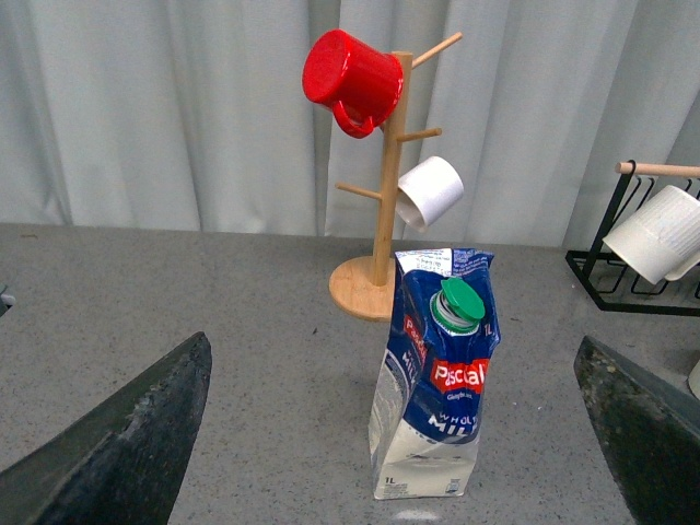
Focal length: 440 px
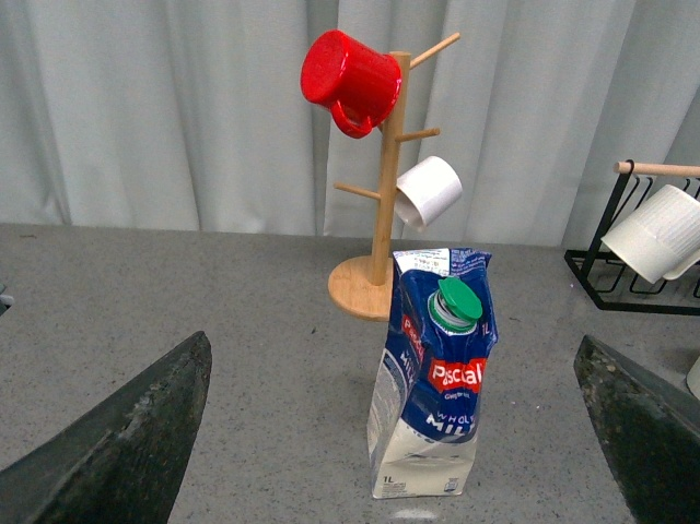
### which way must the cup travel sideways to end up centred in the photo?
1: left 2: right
1

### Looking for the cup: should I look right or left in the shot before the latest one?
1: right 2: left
1

